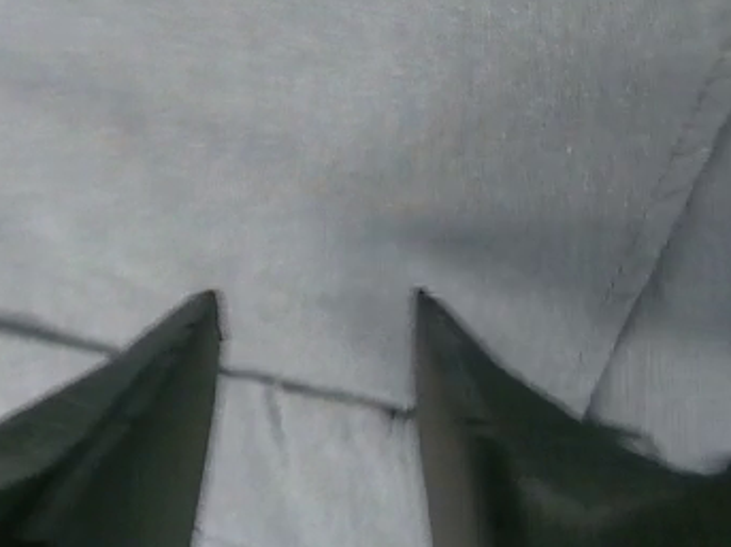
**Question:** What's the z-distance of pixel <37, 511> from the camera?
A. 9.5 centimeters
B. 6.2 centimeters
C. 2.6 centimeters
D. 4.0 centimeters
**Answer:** B

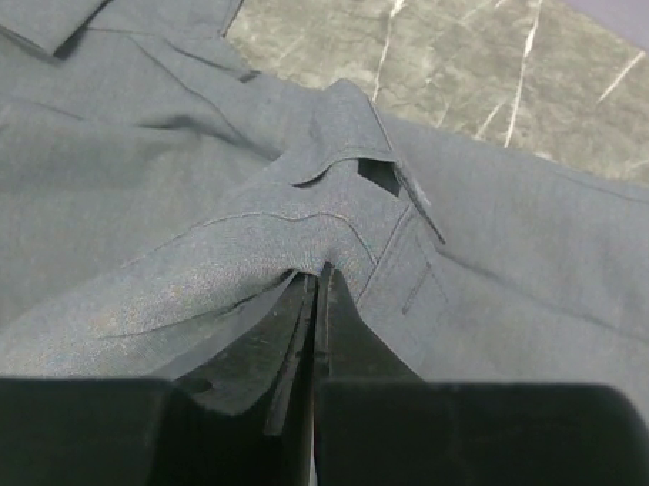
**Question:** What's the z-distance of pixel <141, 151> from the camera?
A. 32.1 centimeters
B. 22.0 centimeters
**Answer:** A

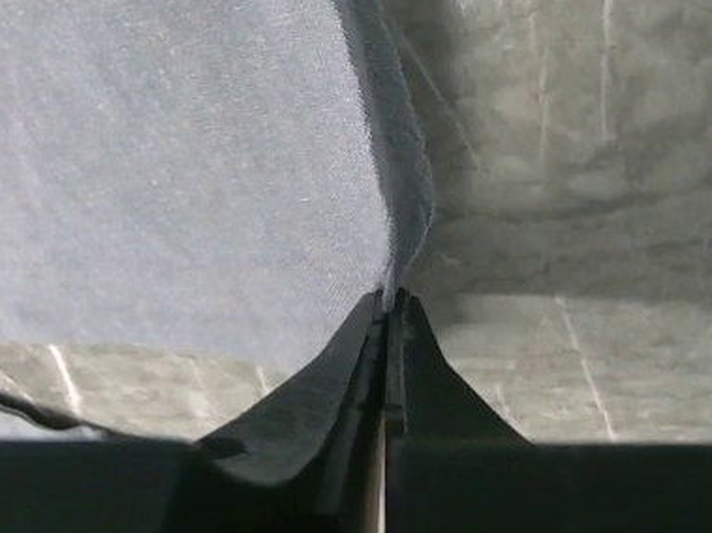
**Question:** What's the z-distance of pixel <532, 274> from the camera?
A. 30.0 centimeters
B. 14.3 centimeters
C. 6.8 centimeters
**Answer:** B

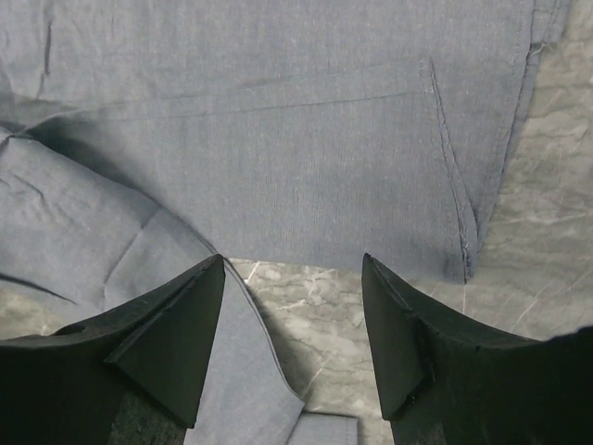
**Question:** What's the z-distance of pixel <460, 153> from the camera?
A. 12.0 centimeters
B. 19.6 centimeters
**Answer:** B

